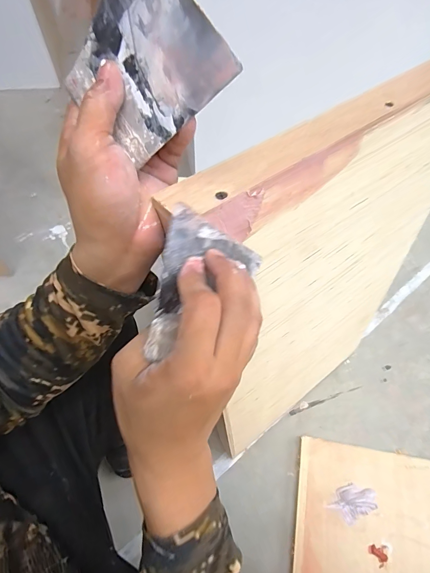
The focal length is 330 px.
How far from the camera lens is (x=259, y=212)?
268 millimetres

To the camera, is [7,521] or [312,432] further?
[312,432]

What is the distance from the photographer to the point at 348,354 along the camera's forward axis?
0.897m

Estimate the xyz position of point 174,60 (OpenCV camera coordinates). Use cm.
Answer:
(-2.4, -13.7, 21.8)

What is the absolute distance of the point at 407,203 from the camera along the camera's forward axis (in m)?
0.465

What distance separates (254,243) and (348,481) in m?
0.718

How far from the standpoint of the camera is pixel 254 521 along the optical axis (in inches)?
28.17

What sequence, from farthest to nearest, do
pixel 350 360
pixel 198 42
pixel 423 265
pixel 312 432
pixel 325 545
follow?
1. pixel 423 265
2. pixel 350 360
3. pixel 312 432
4. pixel 325 545
5. pixel 198 42

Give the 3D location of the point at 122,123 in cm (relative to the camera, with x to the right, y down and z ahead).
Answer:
(-6.3, -11.0, 24.4)

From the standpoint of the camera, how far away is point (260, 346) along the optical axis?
1.470ft

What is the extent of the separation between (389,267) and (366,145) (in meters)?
0.363

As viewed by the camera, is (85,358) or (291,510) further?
(291,510)

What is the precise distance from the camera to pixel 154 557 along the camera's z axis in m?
0.221

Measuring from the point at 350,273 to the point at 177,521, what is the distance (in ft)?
1.320

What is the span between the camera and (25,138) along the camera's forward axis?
1355 mm

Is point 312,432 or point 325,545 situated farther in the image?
point 312,432

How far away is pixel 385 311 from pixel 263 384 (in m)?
0.626

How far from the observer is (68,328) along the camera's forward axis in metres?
0.292

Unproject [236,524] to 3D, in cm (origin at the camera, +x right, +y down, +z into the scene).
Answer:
(5.1, 54.6, 72.0)

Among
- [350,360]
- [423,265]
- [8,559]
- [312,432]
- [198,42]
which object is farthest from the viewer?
[423,265]

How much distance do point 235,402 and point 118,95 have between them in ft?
1.446

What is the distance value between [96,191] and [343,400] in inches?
33.12

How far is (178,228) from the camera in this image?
219 millimetres
